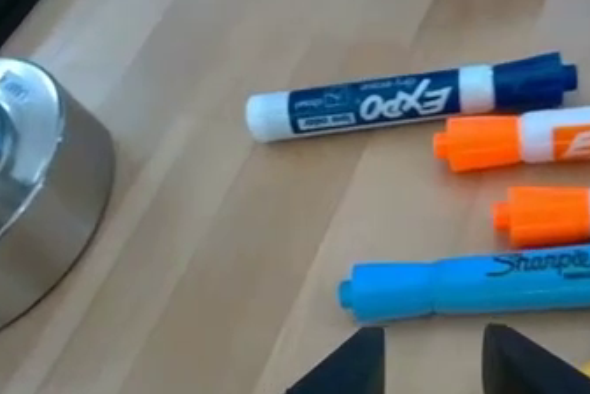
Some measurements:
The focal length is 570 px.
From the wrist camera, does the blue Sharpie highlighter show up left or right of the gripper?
Right.
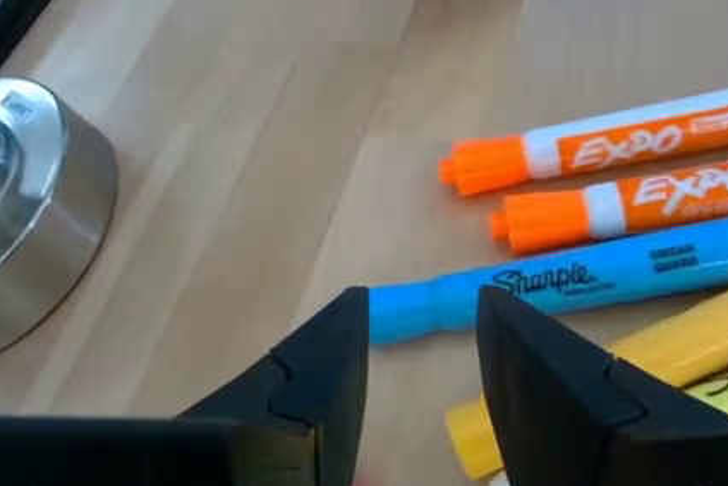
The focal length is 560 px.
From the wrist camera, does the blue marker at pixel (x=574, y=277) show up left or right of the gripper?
Right.
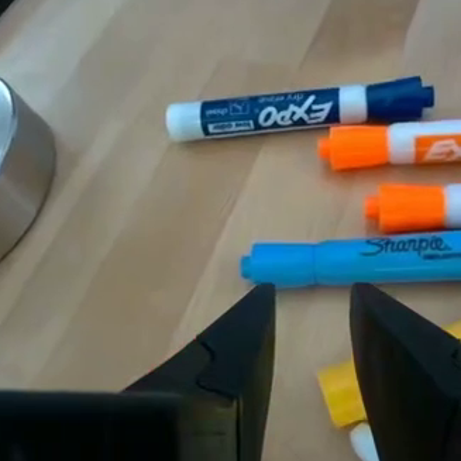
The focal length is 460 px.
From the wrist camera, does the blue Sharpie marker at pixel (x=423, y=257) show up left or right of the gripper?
Right.
